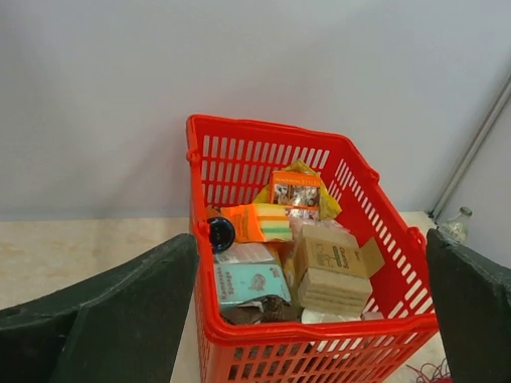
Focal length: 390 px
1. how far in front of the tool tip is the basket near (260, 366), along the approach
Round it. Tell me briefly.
0.05 meters in the pointing direction.
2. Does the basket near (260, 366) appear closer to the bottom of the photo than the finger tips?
Yes.
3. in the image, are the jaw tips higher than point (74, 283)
Yes.
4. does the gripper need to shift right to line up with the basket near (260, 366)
No
